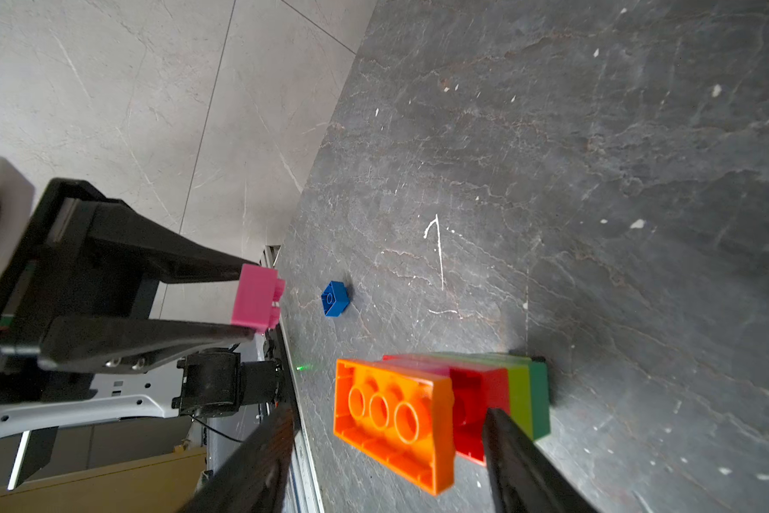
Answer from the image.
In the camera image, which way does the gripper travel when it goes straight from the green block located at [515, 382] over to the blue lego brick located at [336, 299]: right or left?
Left.
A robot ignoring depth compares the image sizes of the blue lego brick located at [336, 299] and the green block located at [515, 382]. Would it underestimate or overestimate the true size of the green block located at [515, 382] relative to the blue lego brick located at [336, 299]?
Overestimate.
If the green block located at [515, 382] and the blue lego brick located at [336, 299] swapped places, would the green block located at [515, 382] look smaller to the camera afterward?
Yes.
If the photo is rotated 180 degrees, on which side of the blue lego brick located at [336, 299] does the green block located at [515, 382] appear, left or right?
Left.
